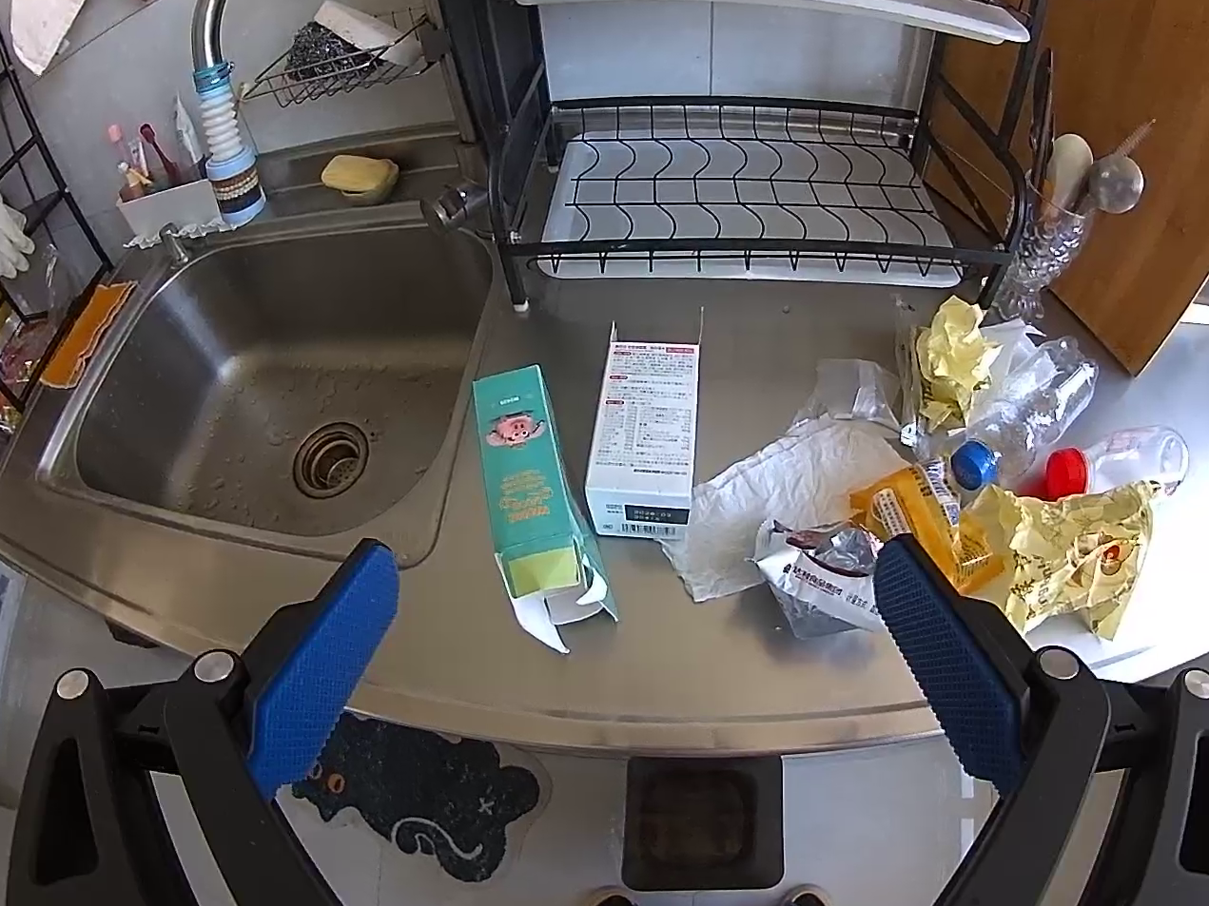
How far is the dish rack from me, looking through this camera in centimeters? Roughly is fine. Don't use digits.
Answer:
fifty-seven centimetres
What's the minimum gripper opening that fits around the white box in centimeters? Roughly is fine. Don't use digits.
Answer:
six centimetres
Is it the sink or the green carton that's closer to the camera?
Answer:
the green carton
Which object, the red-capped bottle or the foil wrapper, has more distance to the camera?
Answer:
the red-capped bottle
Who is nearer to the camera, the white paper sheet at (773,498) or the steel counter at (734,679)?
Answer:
the steel counter
